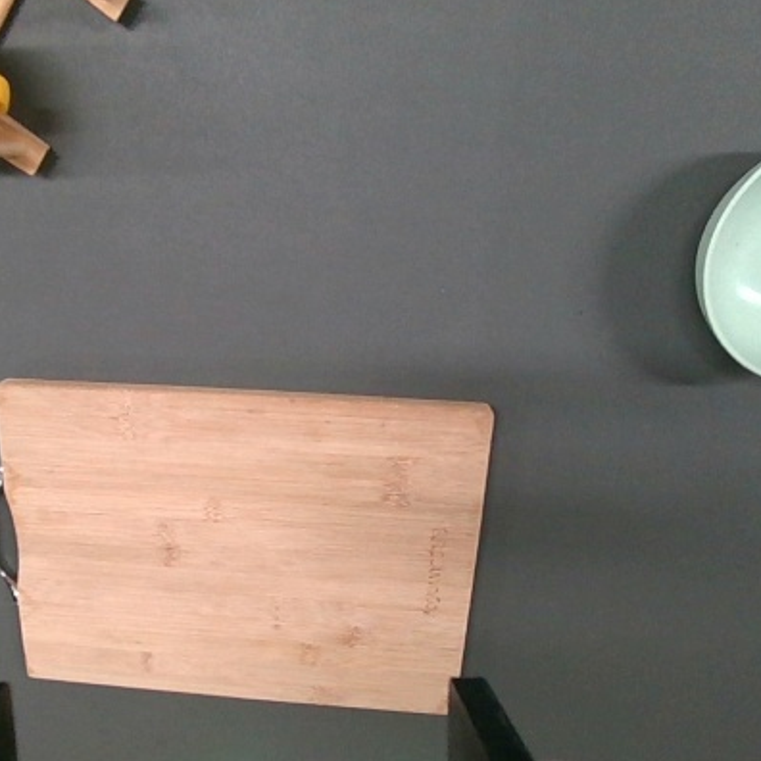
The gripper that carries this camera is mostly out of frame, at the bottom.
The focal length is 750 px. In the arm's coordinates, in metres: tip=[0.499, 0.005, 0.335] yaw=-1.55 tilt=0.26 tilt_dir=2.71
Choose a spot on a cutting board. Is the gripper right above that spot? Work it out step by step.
Cutting board: at (225, 542)
Where the gripper would land: (324, 376)
Gap right in the picture: about -0.068 m
Gap up in the picture: about -0.118 m
Picture right, in the arm's axes = (cos(yaw), sin(yaw)) = (cos(-1.55), sin(-1.55)) = (0.021, -1.000)
Picture up, in the arm's axes = (-sin(yaw), cos(yaw)) = (1.000, 0.021)
Move = gap right * picture right + gap up * picture up = -0.068 * (0.021, -1.000) + (-0.118) * (1.000, 0.021) = (-0.119, 0.066) m
Target = tip + move = (0.499, 0.005) + (-0.119, 0.066) = (0.380, 0.071) m
Length of the move = sqrt((-0.119)^2 + 0.066^2) = 0.136 m
Lined up (within 0.02 m)? 0.136 >= 0.02, so no
